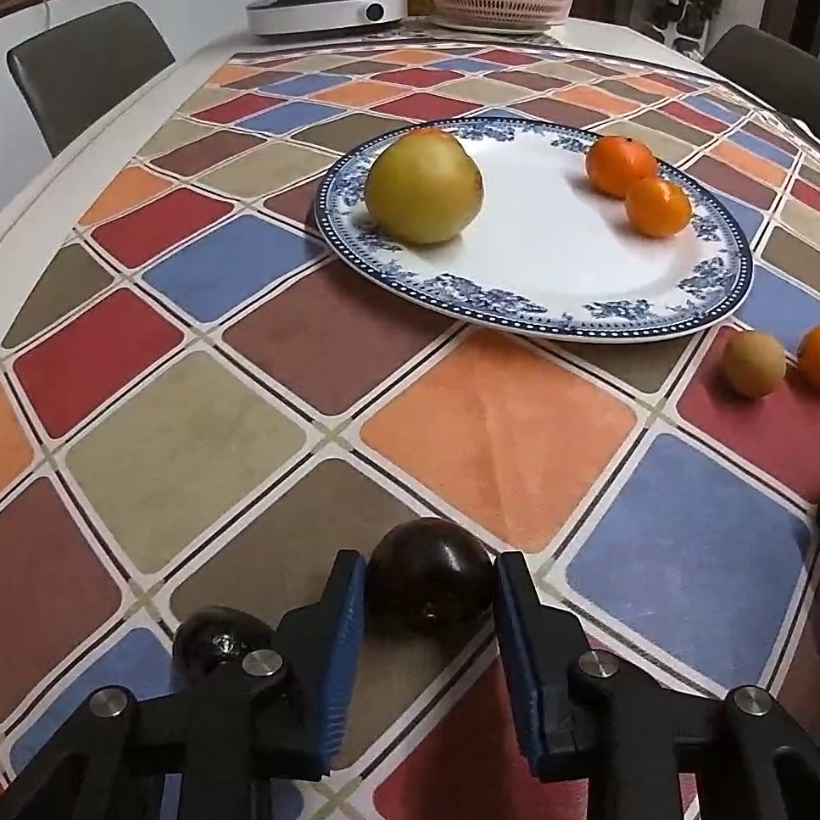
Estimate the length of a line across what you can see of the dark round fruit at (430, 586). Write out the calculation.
True size ≈ 2.6 cm
Opposite edges: (430, 518), (430, 633)
Size in pixels = 633 - 518 = 115 px
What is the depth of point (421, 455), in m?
0.158
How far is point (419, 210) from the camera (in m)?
0.195
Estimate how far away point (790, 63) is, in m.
0.528
